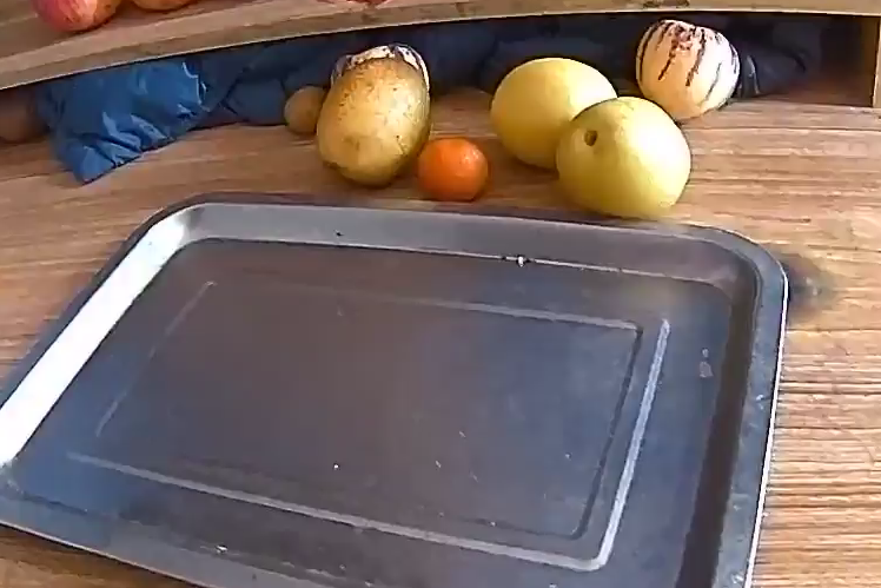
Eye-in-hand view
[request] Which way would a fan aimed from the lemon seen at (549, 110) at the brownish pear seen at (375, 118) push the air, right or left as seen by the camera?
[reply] left
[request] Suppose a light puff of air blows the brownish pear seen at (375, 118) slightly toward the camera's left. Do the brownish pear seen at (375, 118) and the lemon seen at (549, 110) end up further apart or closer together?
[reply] further apart
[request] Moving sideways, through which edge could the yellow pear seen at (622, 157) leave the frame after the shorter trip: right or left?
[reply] right
